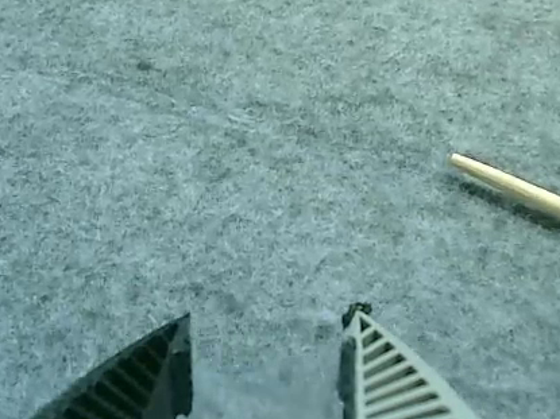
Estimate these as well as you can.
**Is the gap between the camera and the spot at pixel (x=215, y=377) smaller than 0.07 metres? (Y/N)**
N.

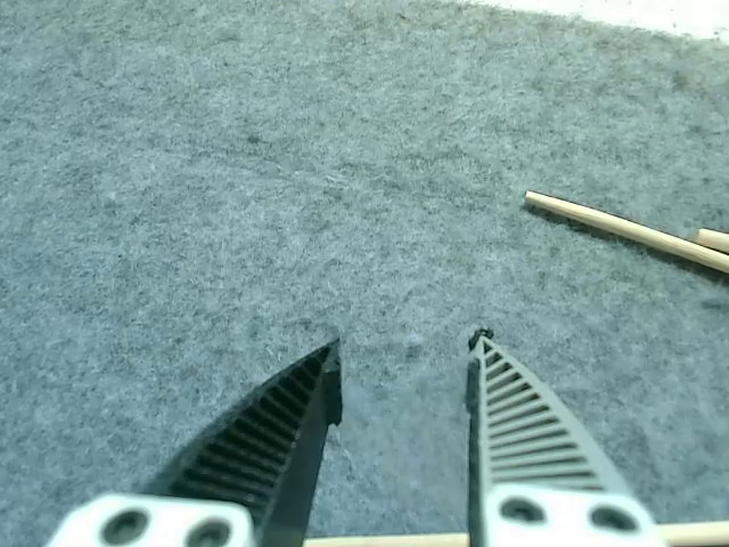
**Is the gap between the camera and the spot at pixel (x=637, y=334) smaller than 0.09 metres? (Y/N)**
N.

